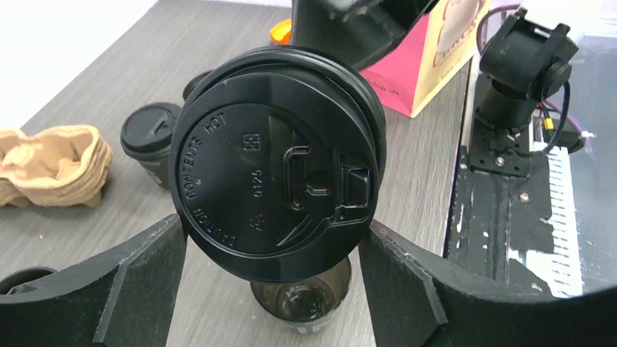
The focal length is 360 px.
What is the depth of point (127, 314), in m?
0.091
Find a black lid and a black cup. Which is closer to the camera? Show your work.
Black lid: pixel (276, 152), depth ~ 12.2 cm
Black cup: pixel (148, 126), depth ~ 43.9 cm
Depths: 12.2 < 43.9
Closer: black lid
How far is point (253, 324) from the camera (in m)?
0.379
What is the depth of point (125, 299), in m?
0.090
